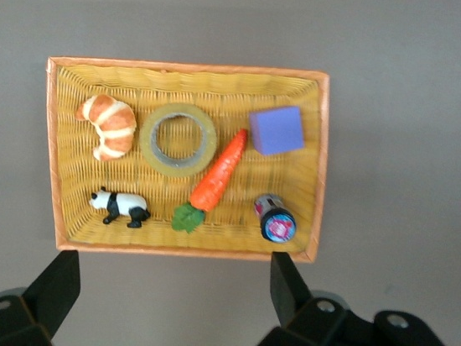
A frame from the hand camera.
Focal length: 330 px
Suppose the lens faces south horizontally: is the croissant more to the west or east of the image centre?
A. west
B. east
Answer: B. east
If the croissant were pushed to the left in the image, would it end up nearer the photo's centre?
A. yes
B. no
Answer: B. no
